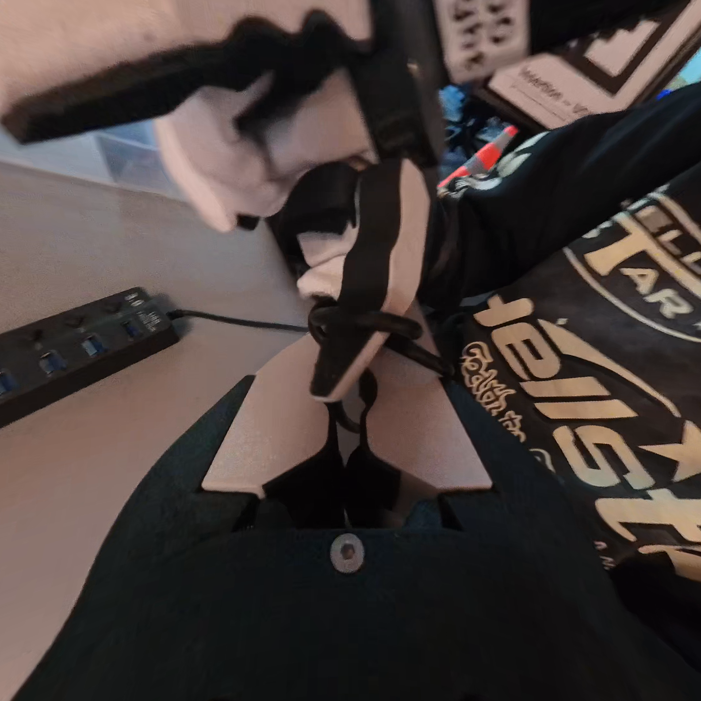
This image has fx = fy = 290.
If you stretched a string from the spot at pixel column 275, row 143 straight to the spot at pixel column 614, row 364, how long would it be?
They're about 28.5 centimeters apart.
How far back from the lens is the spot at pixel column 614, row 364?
Maybe 23.5 centimeters.
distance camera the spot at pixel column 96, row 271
About 23.8 centimeters.
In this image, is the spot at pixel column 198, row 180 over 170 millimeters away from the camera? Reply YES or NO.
NO
